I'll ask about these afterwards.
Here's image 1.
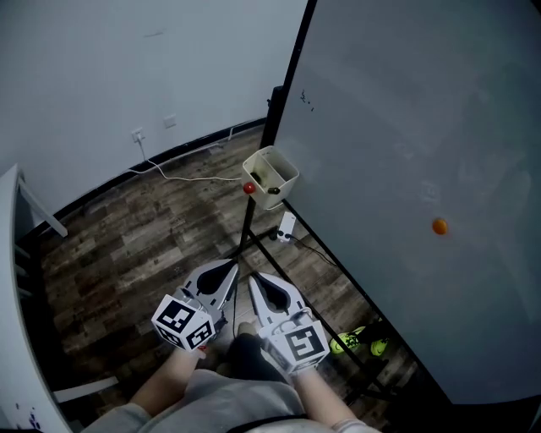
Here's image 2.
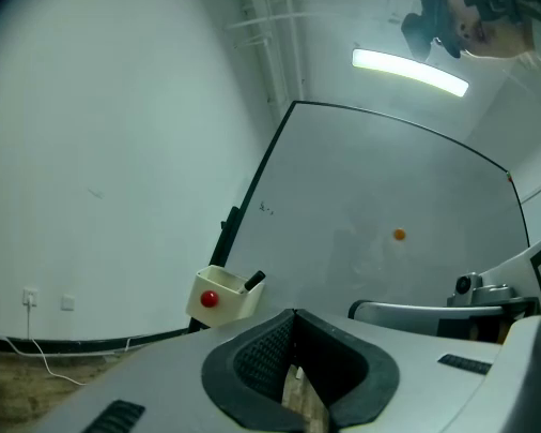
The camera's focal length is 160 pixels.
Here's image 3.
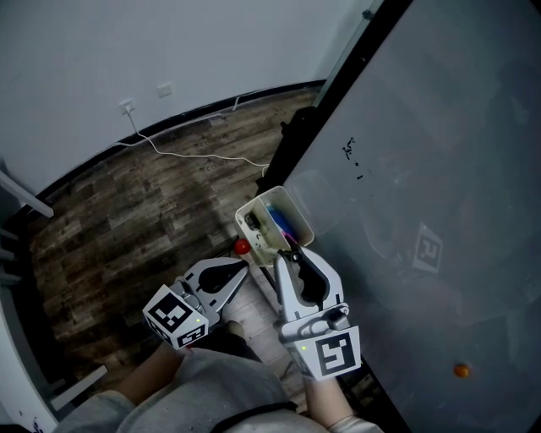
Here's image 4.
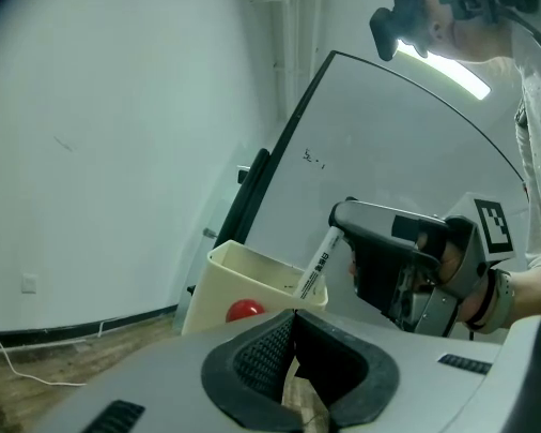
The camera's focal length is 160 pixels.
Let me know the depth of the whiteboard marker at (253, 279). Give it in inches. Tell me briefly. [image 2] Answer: About 11.8 inches.
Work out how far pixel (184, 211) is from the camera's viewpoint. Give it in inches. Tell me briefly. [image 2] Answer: The depth is 64.6 inches.
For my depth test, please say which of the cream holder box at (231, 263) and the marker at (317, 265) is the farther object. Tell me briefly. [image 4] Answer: The cream holder box is the farther one.
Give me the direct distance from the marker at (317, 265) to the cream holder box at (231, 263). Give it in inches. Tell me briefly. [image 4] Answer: That's roughly 4.2 inches.
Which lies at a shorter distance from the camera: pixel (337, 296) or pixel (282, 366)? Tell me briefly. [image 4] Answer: That's pixel (282, 366).
